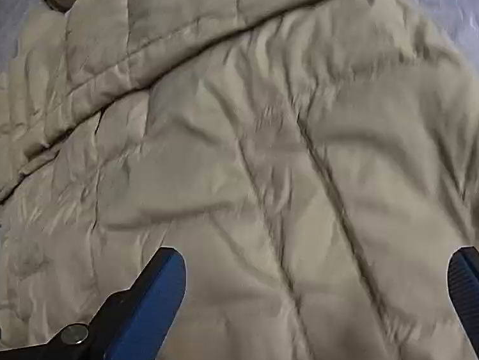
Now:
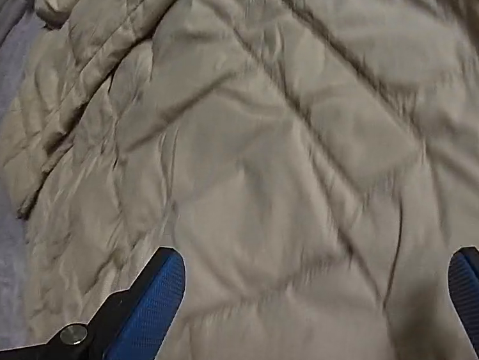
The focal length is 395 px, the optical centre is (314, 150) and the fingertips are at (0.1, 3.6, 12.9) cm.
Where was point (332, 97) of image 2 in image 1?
[329, 293]
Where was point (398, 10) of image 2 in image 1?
[428, 211]
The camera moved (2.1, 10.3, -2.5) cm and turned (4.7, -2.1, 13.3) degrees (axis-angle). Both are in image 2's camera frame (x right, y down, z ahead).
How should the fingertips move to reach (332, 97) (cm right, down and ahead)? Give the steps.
Same point in image 1: (329, 293)
Lens distortion: small
Corrected for the turn = (329, 293) rotated by (-4.7, 2.1, -13.3) degrees = (382, 322)
Parallax in y = 322 - 97 = 225 px
Pixels from centre = 322 - 150 = 172 px
Depth = (focal length * move down - pixels from centre * move ahead) / parallax = (395 * 10.3 - 172 * (-2.5)) / 225 = (4068.5 - (-430)) / 225 = 4498.5 / 225 = 20.0 cm
Right of the camera = (x - centre x) * depth / focal length = (332 - 314) * 20.0 / 395 = 0.9 cm
Down from the camera = (y - centre y) * depth / focal length = (97 - 150) * 20.0 / 395 = -2.7 cm
From the fingertips = (right, down, depth) - fingertips = (0.9, -2.7, 20.0) - (0.1, 3.6, 12.9) = (0.8, -6.3, 7.1) cm
Between the fingers? no
